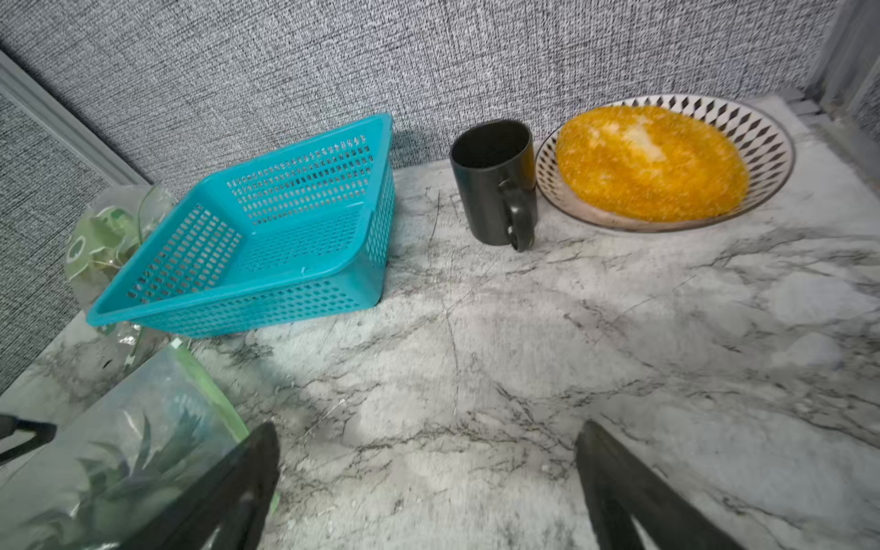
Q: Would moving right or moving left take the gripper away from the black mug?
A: left
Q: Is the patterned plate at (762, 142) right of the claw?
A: yes
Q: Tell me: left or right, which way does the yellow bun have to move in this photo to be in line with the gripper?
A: left
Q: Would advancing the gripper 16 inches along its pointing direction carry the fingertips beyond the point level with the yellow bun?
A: yes
